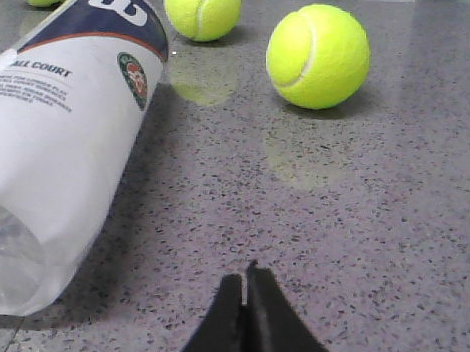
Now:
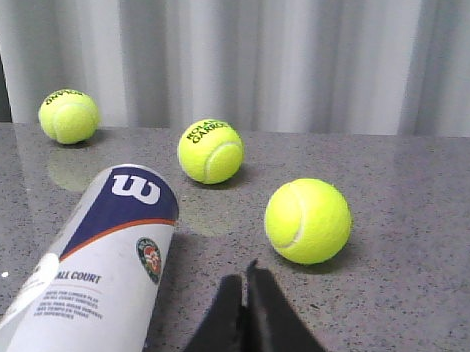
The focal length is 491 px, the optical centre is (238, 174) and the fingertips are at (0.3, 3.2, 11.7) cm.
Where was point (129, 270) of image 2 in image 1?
[108, 78]
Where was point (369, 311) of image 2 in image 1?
[389, 151]
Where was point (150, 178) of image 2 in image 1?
[135, 1]
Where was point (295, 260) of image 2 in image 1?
[302, 104]
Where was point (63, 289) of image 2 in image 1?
[20, 75]
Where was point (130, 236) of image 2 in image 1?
[110, 46]
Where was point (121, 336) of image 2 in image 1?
[96, 138]
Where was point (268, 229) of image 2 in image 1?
[271, 65]
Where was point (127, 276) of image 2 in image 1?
[105, 83]
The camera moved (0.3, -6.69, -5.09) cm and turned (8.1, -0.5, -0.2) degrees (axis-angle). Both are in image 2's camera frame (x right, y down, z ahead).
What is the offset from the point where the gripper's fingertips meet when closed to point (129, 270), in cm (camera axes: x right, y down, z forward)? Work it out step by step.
In image 1: (108, 78)
Lens distortion: small
Corrected for the turn = (108, 78) rotated by (-8.1, 0.5, 0.2) degrees = (115, 148)
Shift in y = 148 − 270 = -122 px
Pixels from centre = 148 − 174 = -26 px
Depth = (focal length × move down − pixels from centre × move ahead) / shift = (491 × (-6.69) − (-26) × (-5.09)) / (-122) = (-3284.79 − 132.34) / (-122) = -3417.13 / (-122) = 28.0 cm
Right of the camera = (x − centre x) × depth / focal length = (129 − 238) × 28.0 / 491 = -6.2 cm
Down from the camera = (y − centre y) × depth / focal length = (270 − 174) × 28.0 / 491 = 5.5 cm
Offset = (right, down, depth) − fingertips = (-6.2, 5.5, 28.0) − (0.3, 3.2, 11.7) = (-6.5, 2.3, 16.3) cm
Between the fingers? no
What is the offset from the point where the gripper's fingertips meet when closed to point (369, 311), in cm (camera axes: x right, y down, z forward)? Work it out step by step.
In image 1: (389, 151)
Lens distortion: small
Corrected for the turn = (389, 151) rotated by (-8.1, 0.5, 0.2) degrees = (394, 221)
Shift in y = 221 − 311 = -90 px
Pixels from centre = 221 − 174 = 47 px
Depth = (focal length × move down − pixels from centre × move ahead) / shift = (491 × (-6.69) − 47 × (-5.09)) / (-90) = (-3284.79 − (-239.23)) / (-90) = -3045.56 / (-90) = 33.8 cm
Right of the camera = (x − centre x) × depth / focal length = (369 − 238) × 33.8 / 491 = 9.0 cm
Down from the camera = (y − centre y) × depth / focal length = (311 − 174) × 33.8 / 491 = 9.4 cm
Offset = (right, down, depth) − fingertips = (9.0, 9.4, 33.8) − (0.3, 3.2, 11.7) = (8.7, 6.2, 22.1) cm
Between the fingers? no
